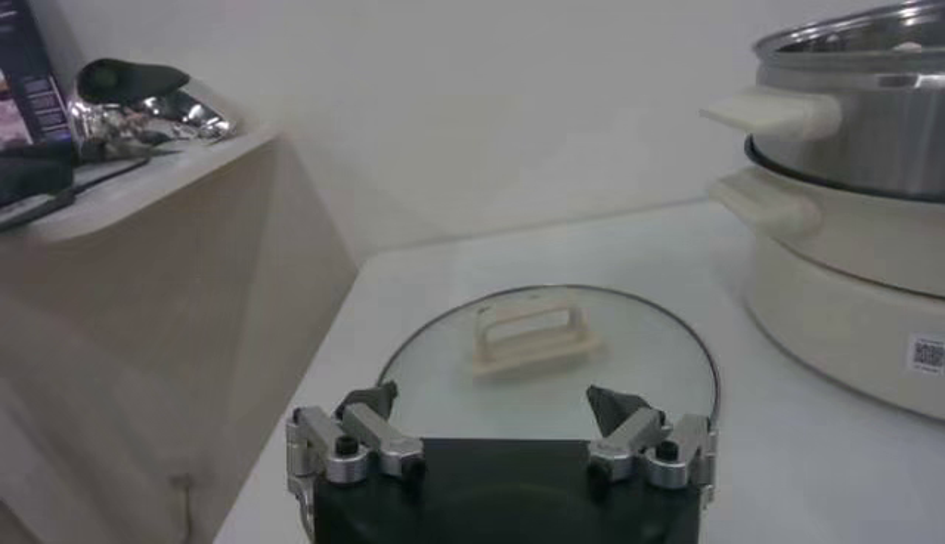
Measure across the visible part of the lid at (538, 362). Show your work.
Physical span ≈ 28.3 cm
Edges: (390, 362), (712, 362)
Span in pixels = 712 − 390 = 322 px
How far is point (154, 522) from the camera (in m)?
1.047
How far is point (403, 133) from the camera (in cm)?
64.4
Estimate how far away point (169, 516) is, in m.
1.036
